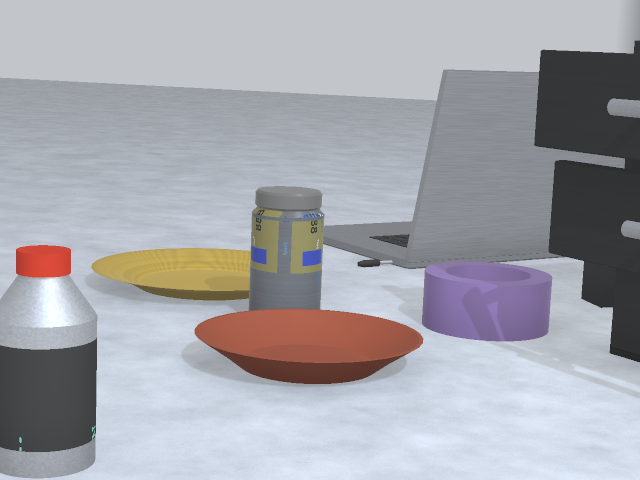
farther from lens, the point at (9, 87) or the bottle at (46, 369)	The point at (9, 87)
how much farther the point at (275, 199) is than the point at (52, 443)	15 in
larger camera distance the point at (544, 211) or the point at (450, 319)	The point at (544, 211)
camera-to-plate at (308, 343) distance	39 in
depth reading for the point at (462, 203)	54 in
